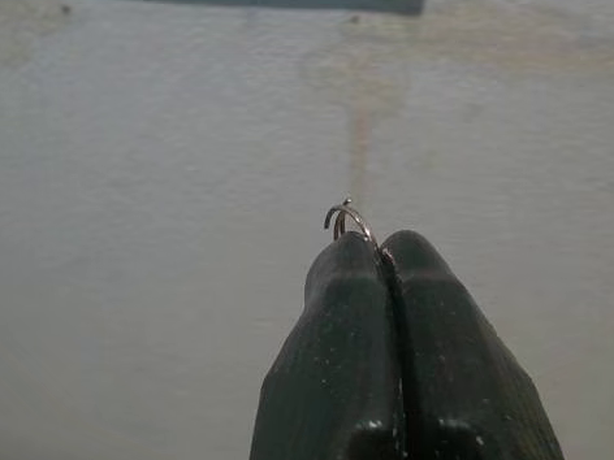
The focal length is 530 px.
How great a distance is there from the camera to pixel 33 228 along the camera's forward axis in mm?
402

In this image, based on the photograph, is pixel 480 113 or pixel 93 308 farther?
pixel 93 308

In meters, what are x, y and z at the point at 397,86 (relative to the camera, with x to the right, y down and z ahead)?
(0.049, -0.079, 0.286)

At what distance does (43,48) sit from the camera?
12.80 inches

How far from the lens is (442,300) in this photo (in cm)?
7.2

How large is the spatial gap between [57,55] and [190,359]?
242mm

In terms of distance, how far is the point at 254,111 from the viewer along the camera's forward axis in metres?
0.313

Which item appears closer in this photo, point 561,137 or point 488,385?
point 488,385

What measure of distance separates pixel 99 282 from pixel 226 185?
0.146 m

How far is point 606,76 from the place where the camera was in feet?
0.849

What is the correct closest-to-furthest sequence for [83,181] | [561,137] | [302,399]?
[302,399], [561,137], [83,181]

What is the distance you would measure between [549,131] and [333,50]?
0.125 metres

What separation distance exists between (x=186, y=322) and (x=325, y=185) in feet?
0.551

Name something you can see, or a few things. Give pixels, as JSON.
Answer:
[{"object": "small metal key ring", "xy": [347, 221]}]

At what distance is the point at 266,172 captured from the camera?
0.331 metres

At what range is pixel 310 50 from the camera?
0.940 ft

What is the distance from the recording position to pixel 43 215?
1.290ft

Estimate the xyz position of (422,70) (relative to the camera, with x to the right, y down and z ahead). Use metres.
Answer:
(0.061, -0.085, 0.279)
